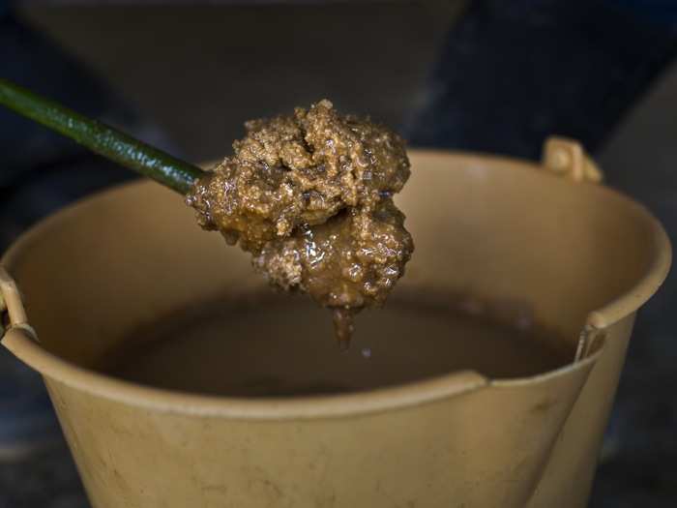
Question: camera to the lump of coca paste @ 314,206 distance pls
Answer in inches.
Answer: The estimated depth of the lump of coca paste @ 314,206 from the camera is 22.4 inches.

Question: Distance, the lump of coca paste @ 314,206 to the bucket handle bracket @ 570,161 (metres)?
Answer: Measured point to point, the lump of coca paste @ 314,206 and the bucket handle bracket @ 570,161 are 0.170 metres apart.

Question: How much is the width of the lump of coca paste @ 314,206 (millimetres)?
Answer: The true width of the lump of coca paste @ 314,206 is 85 millimetres.

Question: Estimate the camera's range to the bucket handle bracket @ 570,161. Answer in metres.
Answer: Looking through the camera, the bucket handle bracket @ 570,161 is about 0.685 metres away.

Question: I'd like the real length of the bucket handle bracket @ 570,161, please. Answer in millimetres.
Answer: Along its longest axis, the bucket handle bracket @ 570,161 measures 33 millimetres.

